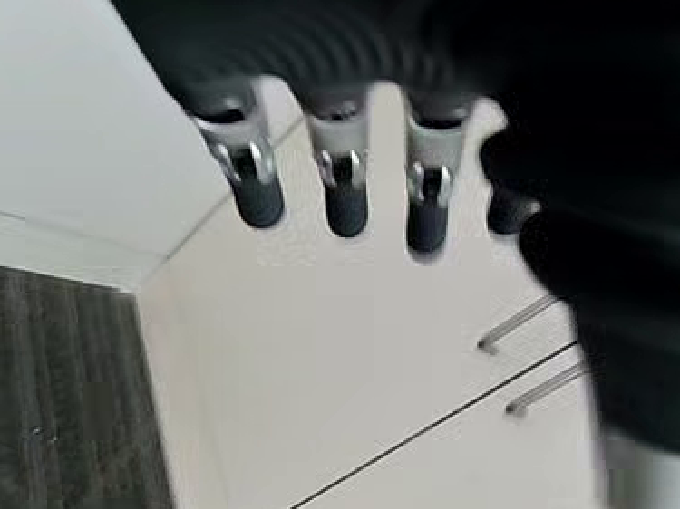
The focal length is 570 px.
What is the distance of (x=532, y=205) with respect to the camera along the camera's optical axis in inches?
5.95

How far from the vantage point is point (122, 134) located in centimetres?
69.2

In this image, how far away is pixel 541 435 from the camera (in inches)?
16.88

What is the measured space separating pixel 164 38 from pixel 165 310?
31.98 inches

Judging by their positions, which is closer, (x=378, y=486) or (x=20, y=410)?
(x=378, y=486)

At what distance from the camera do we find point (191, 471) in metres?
0.729

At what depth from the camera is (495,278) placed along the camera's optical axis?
49.8 centimetres

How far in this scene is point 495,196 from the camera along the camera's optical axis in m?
0.161

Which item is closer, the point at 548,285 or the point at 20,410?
the point at 548,285

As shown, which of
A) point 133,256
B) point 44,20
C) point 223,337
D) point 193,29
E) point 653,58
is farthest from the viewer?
point 133,256

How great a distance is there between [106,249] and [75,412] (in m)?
0.223

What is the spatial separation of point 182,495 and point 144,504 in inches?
1.85

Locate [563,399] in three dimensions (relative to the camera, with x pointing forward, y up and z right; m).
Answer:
(0.425, -0.117, 0.179)

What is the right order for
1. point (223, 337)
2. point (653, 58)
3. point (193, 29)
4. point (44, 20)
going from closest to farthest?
point (653, 58) → point (193, 29) → point (44, 20) → point (223, 337)

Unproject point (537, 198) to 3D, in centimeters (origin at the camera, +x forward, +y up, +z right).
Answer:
(6.3, 0.7, 2.2)

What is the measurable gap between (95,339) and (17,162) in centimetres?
23.7

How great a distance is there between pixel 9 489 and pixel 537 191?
27.95 inches

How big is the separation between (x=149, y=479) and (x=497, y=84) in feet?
2.516

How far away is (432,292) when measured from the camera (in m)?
0.543

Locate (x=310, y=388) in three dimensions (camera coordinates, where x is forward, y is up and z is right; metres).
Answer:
(0.625, -0.150, -0.034)

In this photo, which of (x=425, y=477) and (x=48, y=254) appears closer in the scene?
(x=425, y=477)

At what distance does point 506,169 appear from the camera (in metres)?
0.066

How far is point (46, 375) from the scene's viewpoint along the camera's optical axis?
726 millimetres
